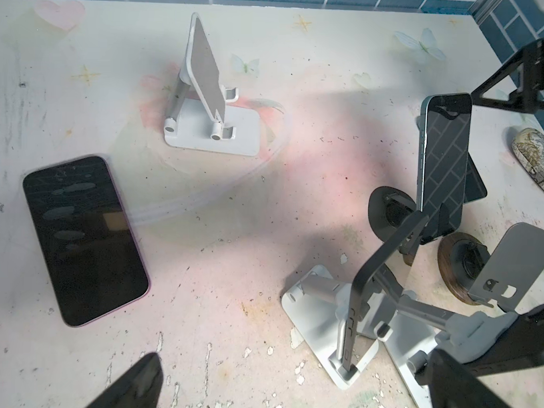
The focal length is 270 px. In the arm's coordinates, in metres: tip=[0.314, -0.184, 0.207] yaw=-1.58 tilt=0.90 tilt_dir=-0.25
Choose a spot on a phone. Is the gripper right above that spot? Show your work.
Phone: at (99, 277)
Where the gripper would land: (231, 342)
Gap right in the image ≈ -0.127 m
Gap up in the image ≈ 0.055 m
Image right, in the arm's axes = (cos(yaw), sin(yaw)) = (cos(-1.58), sin(-1.58)) = (-0.009, -1.000)
Image up, in the arm's axes = (-sin(yaw), cos(yaw)) = (1.000, -0.009)
Move = gap right * image right + gap up * image up = -0.127 * (-0.009, -1.000) + 0.055 * (1.000, -0.009) = (0.056, 0.127) m
New position = tip + move = (0.314, -0.184) + (0.056, 0.127) = (0.370, -0.057) m
Length of the move = sqrt(0.056^2 + 0.127^2) = 0.139 m
Lined up (within 0.02 m)? 0.139 >= 0.02, so no
